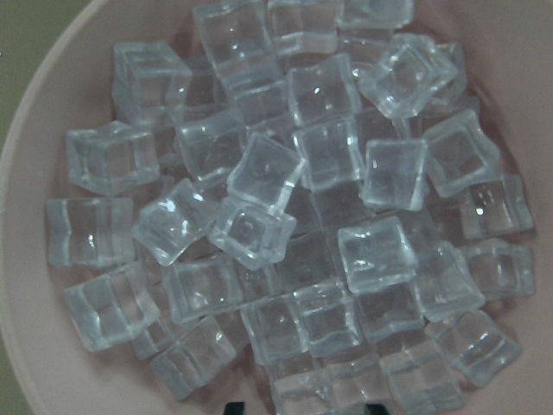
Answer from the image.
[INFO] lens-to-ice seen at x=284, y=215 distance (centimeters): 15.2
